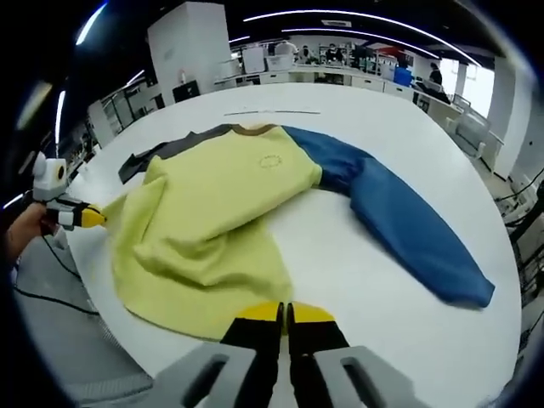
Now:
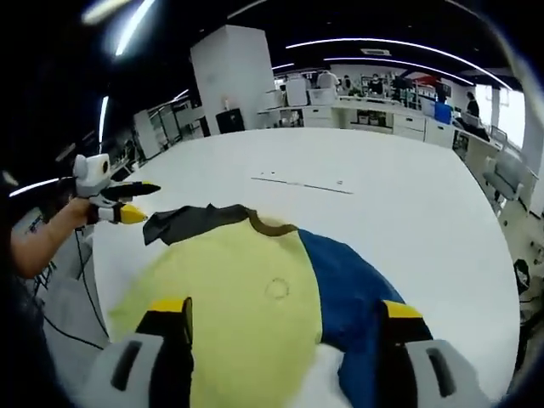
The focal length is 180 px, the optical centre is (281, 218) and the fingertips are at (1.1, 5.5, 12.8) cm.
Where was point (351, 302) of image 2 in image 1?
[339, 161]
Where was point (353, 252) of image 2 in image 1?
[331, 136]
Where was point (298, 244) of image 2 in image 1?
[282, 133]
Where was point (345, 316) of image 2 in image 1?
[338, 167]
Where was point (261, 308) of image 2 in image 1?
[257, 174]
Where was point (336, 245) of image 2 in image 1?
[315, 134]
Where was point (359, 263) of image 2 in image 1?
[338, 141]
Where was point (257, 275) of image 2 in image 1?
[248, 158]
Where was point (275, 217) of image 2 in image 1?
[257, 123]
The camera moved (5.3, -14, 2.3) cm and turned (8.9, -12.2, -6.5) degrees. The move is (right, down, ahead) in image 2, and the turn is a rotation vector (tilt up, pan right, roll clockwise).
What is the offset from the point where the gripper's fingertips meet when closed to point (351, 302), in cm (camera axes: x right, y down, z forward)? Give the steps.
Same point in image 1: (339, 161)
Lens distortion: too large to triangulate
Estimated depth ≈ 19.7 cm
Right of the camera ≈ 8.8 cm
Down from the camera ≈ 10.6 cm
Offset = (right, down, depth) - fingertips = (8.8, 10.6, 19.7) - (1.1, 5.5, 12.8) = (7.7, 5.1, 6.9) cm
Between the fingers? no
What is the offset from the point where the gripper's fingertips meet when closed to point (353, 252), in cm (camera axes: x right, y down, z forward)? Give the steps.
Same point in image 1: (331, 136)
Lens distortion: too large to triangulate
Estimated depth ≈ 25.5 cm
Right of the camera ≈ 10.9 cm
Down from the camera ≈ 5.1 cm
Offset = (right, down, depth) - fingertips = (10.9, 5.1, 25.5) - (1.1, 5.5, 12.8) = (9.8, -0.4, 12.7) cm
Between the fingers? no
